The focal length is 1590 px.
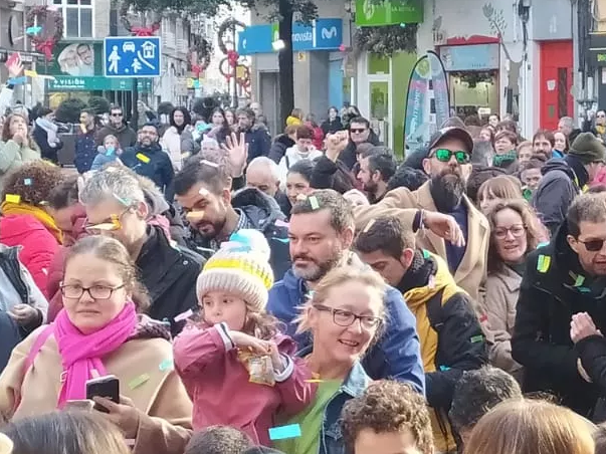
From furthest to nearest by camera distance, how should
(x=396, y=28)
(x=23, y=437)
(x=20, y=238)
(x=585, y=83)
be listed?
1. (x=396, y=28)
2. (x=585, y=83)
3. (x=20, y=238)
4. (x=23, y=437)

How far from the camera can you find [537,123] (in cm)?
3153

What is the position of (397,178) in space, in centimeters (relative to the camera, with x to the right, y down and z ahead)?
(71, -37, 1198)

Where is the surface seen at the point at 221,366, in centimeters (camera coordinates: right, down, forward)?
(-26, 45, 528)

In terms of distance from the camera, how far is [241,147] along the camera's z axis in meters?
14.0

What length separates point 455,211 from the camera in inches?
352

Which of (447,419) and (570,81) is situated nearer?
(447,419)

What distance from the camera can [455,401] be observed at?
542 cm

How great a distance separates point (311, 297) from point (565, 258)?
1918 millimetres

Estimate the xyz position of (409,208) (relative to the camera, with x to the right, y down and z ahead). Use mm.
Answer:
(592, -103, 8841)

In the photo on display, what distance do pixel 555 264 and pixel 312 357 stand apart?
6.48ft

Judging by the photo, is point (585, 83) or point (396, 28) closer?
point (585, 83)

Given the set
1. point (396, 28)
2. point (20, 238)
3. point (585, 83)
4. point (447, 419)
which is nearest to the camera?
point (447, 419)

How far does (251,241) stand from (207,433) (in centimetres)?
204

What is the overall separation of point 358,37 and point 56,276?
29550mm

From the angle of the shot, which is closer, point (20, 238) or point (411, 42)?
point (20, 238)

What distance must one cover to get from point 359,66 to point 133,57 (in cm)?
1589

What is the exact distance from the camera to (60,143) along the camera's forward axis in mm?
25275

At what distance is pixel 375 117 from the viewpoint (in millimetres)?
37023

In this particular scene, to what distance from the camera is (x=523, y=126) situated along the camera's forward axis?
104 ft

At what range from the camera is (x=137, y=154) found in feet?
51.8

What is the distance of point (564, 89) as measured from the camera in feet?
101

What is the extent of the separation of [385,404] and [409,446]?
0.44ft
